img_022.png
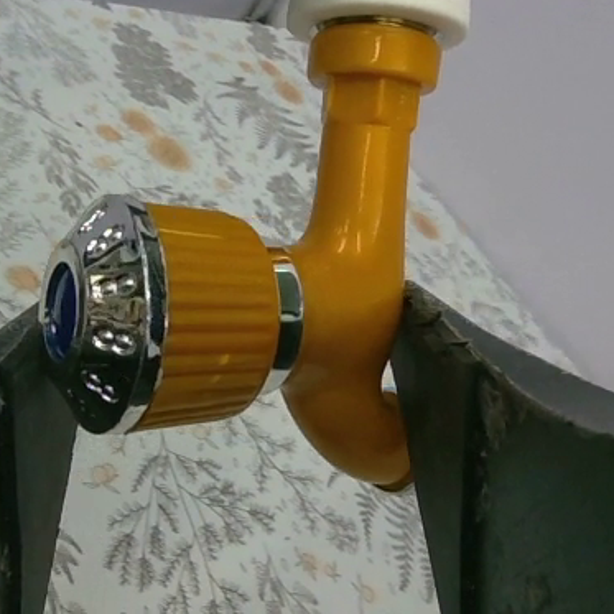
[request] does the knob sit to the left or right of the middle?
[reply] Left.
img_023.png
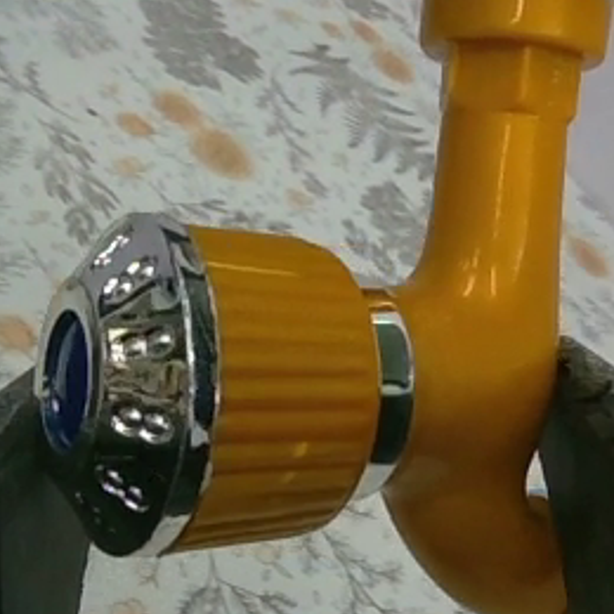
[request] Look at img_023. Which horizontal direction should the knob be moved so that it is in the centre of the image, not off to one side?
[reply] Right.
